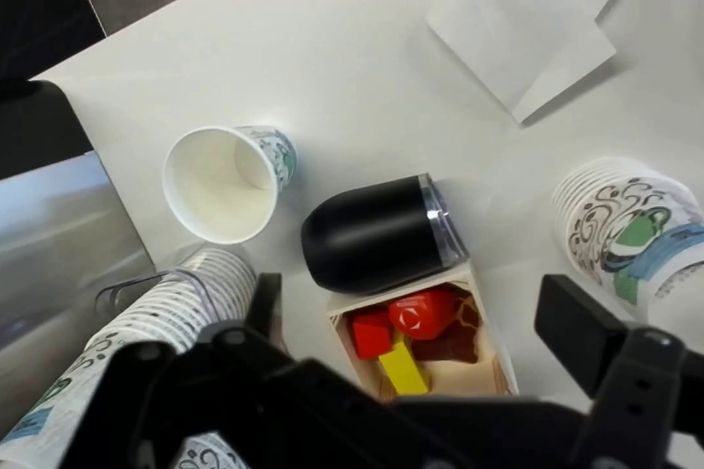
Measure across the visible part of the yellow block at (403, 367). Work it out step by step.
Physical span: about 3.1 cm
Edge pixels: (388, 377), (415, 361)
Span in pixels = sqrt((415 - 388)^2 + (377 - 361)^2) = 31 px
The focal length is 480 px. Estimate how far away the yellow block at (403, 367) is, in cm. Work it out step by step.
Distance from the camera = focal length * physical span / span in pixels = 480 * 3.1 / 31 = 48.0 cm
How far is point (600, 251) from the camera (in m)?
0.311
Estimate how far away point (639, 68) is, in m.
0.363
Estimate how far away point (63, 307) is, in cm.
41.6
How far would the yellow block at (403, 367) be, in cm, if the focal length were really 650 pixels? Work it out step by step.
Distance from the camera = focal length * physical span / span in pixels = 650 * 3.1 / 31 = 65.0 cm
